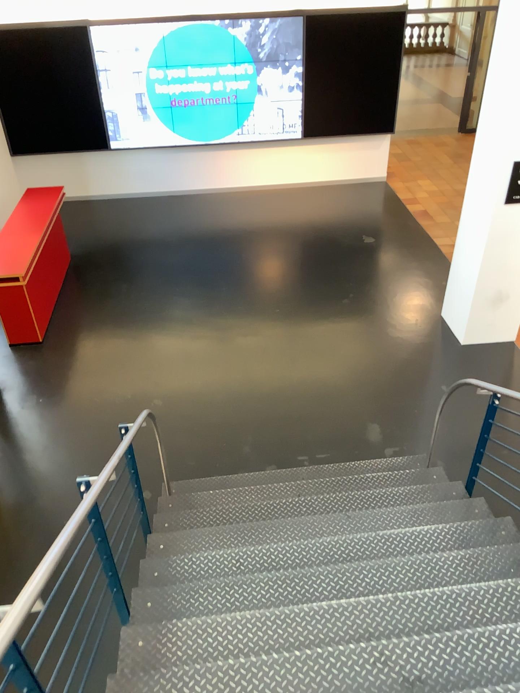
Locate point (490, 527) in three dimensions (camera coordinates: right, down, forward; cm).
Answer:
(132, 108, 328)

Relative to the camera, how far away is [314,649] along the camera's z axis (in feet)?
7.61

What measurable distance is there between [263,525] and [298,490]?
66 cm

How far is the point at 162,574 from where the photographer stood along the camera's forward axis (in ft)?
10.1

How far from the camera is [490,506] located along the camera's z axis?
3584mm

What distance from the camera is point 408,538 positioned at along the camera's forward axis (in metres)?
3.26

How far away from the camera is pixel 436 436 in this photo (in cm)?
431

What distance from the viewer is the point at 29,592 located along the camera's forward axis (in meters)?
1.49

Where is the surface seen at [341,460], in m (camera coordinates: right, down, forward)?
(0.71, 1.04, 4.95)

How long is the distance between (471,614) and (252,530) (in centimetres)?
144

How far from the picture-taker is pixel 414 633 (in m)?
2.43

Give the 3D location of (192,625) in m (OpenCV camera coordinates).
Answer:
(-0.30, 1.28, 2.56)

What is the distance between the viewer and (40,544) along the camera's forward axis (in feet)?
14.7

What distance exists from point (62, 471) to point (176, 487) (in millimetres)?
1045

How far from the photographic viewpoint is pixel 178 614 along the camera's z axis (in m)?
2.67
